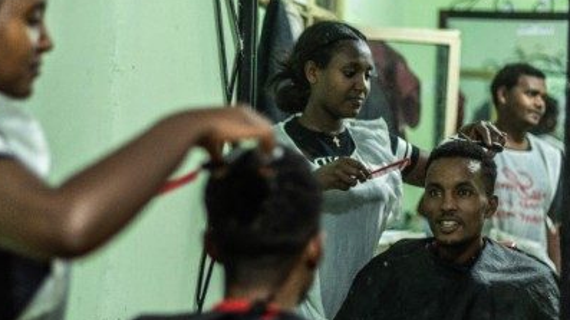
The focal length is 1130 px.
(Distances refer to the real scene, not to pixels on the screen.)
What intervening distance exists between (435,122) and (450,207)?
0.19m

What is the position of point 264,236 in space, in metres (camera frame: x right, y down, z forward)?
(-0.02, 0.09, 1.29)

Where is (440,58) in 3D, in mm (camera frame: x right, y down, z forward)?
(338, -223, 2474)

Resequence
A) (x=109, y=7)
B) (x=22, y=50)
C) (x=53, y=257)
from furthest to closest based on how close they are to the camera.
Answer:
1. (x=109, y=7)
2. (x=22, y=50)
3. (x=53, y=257)

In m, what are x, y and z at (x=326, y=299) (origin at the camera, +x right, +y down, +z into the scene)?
(0.09, 0.32, 2.55)

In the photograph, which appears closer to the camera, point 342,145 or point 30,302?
point 30,302

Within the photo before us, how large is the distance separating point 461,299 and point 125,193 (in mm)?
1532

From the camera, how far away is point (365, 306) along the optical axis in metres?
2.56

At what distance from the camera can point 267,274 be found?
1315 mm

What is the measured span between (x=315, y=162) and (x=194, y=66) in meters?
0.35

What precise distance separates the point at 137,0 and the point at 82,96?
0.26 meters

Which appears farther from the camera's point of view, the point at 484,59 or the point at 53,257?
the point at 484,59

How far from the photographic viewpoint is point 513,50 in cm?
243

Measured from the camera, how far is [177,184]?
1.31 m

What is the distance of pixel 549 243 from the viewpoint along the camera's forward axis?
7.95 feet

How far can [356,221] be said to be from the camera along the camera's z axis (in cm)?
254

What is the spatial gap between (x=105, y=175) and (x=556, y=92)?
1519mm

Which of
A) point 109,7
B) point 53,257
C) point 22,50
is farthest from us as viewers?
point 109,7

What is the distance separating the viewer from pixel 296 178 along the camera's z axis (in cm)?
130

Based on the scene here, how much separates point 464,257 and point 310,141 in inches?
16.8

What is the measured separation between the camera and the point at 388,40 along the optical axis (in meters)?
2.53

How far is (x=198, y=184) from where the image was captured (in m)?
2.65

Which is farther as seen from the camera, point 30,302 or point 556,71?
point 556,71
